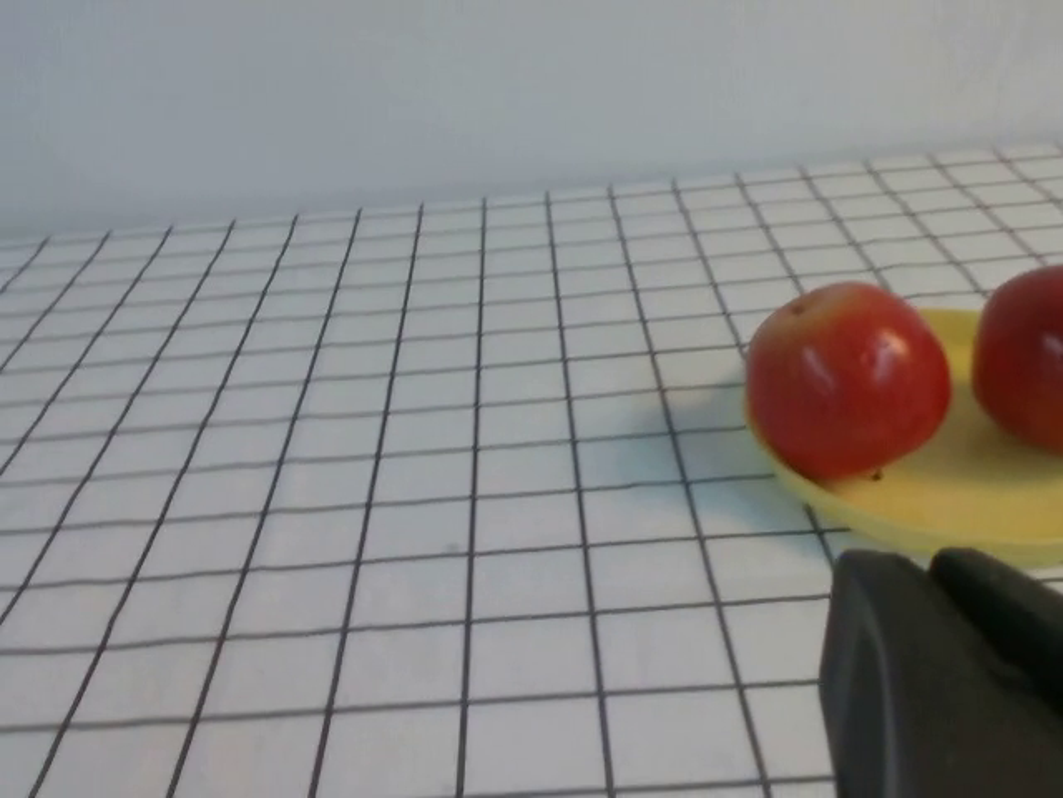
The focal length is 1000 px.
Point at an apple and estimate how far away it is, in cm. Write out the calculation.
Pixel: (847, 366)
Edges: (757, 427), (931, 332)
Size in pixels = sqrt((931 - 757)^2 + (427 - 332)^2) = 198 px
Actual size ≈ 7.7 cm
Distance = focal length * actual size / size in pixels = 1000 * 7.7 / 198 = 38.9 cm
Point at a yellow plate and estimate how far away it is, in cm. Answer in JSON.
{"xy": [972, 486], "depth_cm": 42.0}
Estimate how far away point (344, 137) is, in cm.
74.1
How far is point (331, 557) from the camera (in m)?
0.425
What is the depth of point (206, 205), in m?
0.771
